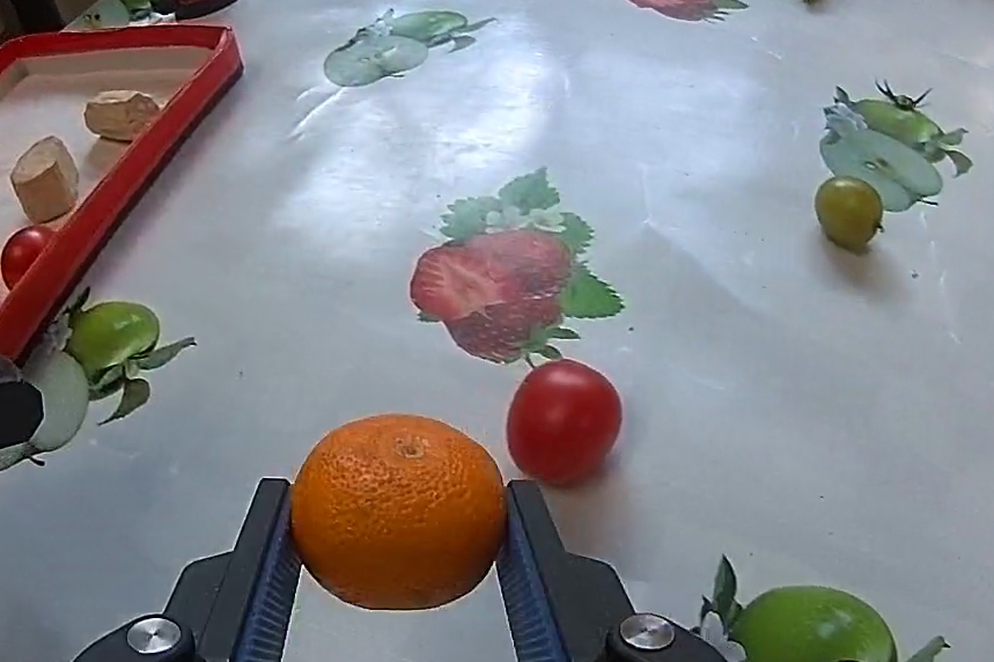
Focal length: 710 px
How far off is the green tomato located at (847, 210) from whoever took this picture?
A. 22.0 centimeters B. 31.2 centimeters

A

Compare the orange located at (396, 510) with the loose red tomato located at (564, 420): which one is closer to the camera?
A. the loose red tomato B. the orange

B

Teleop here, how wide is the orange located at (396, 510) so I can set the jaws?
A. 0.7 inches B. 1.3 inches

B

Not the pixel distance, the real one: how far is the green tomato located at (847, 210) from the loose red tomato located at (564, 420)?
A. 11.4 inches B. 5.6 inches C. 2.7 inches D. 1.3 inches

B

